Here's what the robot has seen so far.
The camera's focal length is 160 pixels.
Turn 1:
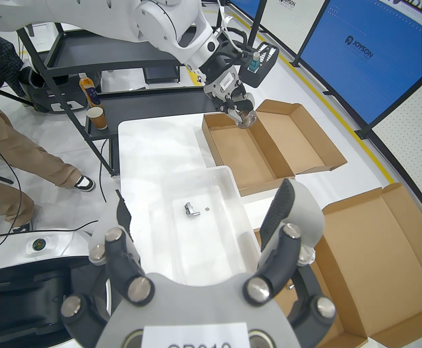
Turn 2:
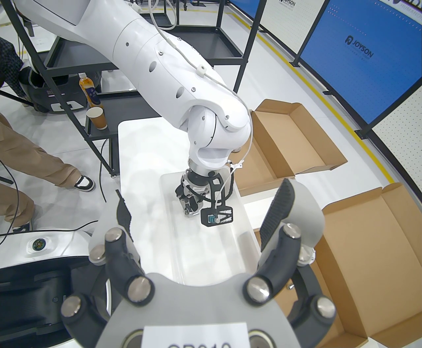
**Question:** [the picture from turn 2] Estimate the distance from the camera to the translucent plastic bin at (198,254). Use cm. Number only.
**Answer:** 40.7

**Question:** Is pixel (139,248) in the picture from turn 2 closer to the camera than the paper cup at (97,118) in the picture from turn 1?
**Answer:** yes

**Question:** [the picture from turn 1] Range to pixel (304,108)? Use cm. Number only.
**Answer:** 64.8

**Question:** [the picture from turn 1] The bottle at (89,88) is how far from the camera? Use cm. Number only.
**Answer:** 71.8

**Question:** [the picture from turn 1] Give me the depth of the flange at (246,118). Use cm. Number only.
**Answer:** 39.4

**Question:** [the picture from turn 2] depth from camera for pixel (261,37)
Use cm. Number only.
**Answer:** 238.7

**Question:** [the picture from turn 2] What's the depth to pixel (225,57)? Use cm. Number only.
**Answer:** 67.6

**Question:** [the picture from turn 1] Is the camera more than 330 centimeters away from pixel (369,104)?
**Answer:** no

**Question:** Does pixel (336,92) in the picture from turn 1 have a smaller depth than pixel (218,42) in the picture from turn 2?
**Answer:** no

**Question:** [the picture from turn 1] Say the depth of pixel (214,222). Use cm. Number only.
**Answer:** 45.1

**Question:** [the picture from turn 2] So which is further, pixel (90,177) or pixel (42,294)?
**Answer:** pixel (90,177)

